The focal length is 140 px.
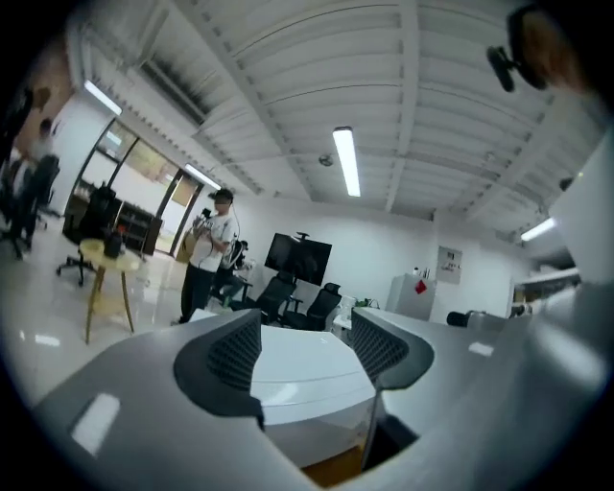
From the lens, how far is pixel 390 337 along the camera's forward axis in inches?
2.30

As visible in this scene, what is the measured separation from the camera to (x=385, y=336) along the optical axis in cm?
6.2

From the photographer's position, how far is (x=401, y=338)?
5.2 cm

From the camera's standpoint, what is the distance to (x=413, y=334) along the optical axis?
0.049 meters

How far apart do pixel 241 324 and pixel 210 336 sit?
0.065 ft

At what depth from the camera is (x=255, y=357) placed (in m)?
0.077

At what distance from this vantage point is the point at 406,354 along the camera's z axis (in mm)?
47

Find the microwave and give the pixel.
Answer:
(308, 375)

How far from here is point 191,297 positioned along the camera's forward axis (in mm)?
1120

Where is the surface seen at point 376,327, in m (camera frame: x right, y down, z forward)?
(0.037, 0.048, 0.068)

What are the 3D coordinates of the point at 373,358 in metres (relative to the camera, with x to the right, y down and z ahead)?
(0.038, 0.069, 0.067)

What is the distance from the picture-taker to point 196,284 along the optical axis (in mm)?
1137
